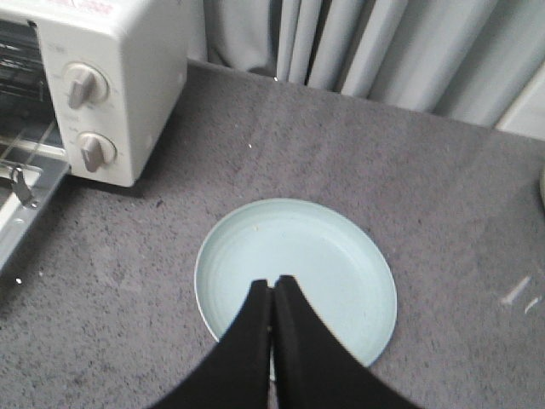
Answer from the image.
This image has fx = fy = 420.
How far into the scene is the spot at [497, 157], counting from the camera? -> around 0.649m
Of the plate @ [341, 256] and the spot at [288, 162], which is a longer way from the camera? -> the spot at [288, 162]
How much distance separates the camera from the spot at [240, 248]? -> around 0.443m
Is the spot at [180, 89] less than 0.31m out from the lens? Answer yes or no. -> no
Need depth of the spot at [199, 386] from the camera. -> around 0.066m
What's the camera's distance to the spot at [146, 249]? -> around 0.428m
Give the depth of the spot at [170, 210] relative to the camera. -> around 0.465m
What's the spatial distance between the spot at [180, 89] and the plate @ [341, 256]? -> around 0.298m
